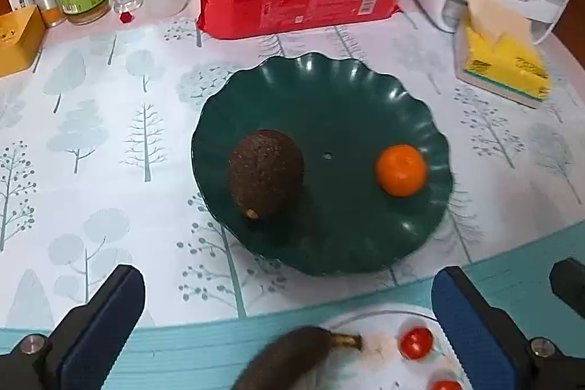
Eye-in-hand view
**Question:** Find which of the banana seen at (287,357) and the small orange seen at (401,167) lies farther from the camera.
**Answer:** small orange

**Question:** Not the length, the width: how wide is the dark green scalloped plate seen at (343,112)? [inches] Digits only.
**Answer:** 9.3

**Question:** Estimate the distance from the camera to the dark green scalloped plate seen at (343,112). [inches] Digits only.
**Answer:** 14.3

